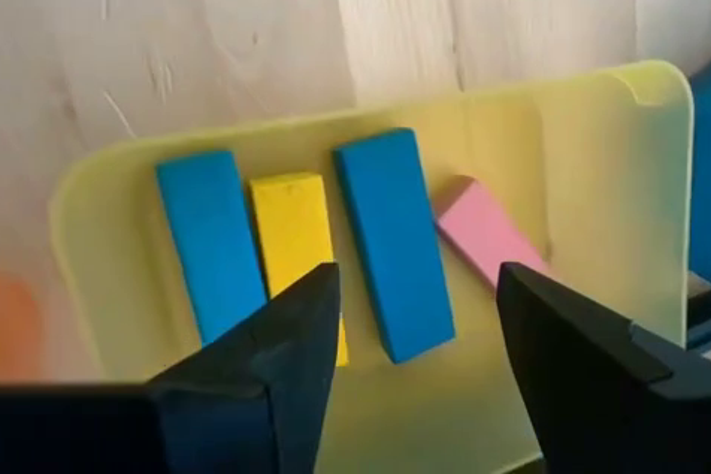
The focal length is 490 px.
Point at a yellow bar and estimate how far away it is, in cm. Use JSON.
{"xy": [295, 235], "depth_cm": 17.2}
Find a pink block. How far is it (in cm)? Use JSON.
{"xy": [484, 235], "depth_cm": 20.5}
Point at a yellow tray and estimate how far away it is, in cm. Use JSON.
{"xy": [605, 130], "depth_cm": 22.8}
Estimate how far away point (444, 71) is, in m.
0.197
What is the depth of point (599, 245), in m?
0.214
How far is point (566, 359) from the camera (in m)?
0.082
